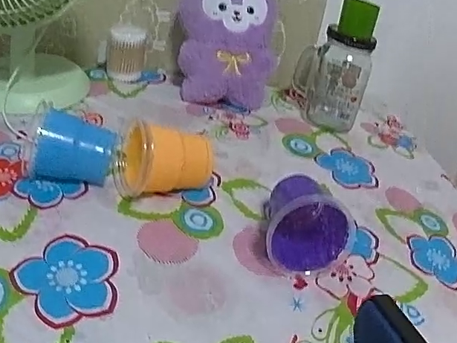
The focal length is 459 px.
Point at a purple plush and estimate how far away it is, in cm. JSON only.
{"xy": [229, 30], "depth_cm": 59.6}
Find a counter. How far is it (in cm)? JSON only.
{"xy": [132, 335], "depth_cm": 31.3}
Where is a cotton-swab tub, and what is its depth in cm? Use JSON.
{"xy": [126, 52], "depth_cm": 65.7}
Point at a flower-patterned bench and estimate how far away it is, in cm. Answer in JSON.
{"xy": [88, 312], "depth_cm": 32.4}
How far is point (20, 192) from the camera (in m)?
0.431
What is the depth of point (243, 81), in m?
0.622
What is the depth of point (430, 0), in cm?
67.5
